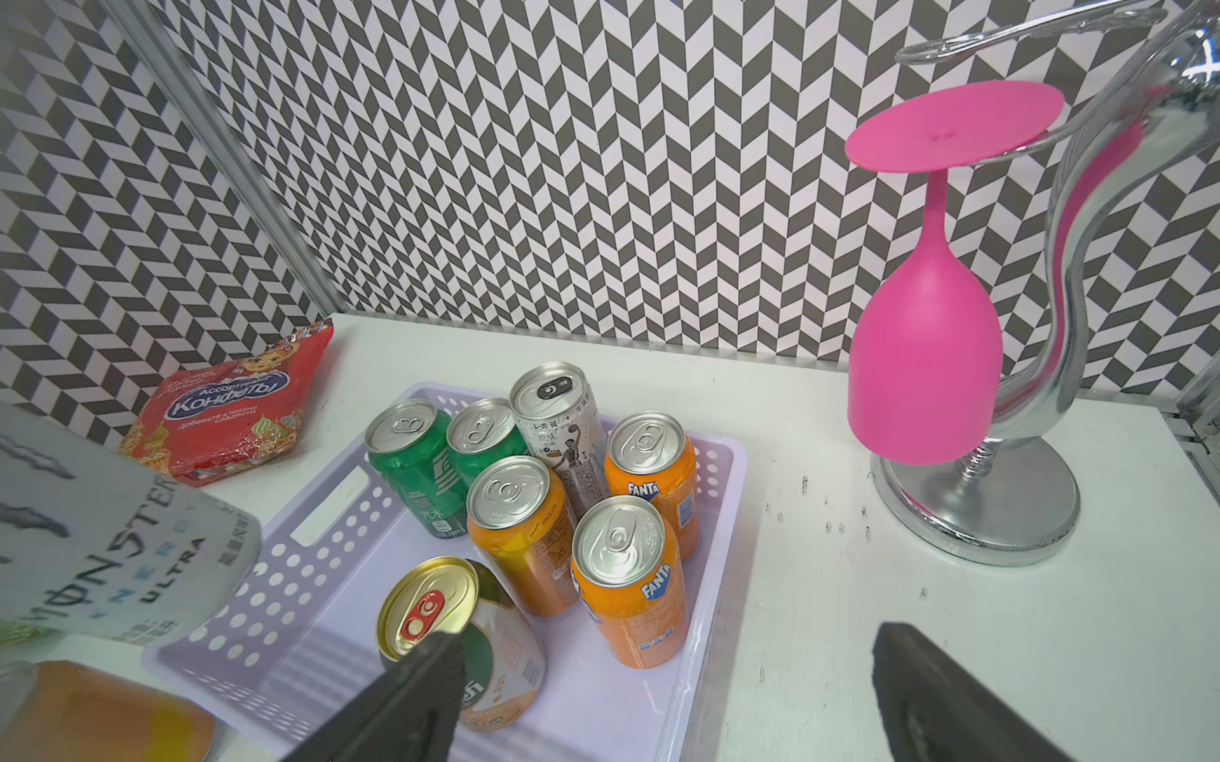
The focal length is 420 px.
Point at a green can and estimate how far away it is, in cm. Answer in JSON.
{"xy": [404, 437], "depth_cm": 32.4}
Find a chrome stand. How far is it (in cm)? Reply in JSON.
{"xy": [1001, 519], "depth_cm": 32.7}
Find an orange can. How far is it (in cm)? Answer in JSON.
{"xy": [624, 546], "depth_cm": 23.9}
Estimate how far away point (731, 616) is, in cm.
32.2
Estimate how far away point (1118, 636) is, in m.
0.284
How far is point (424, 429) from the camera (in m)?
0.328
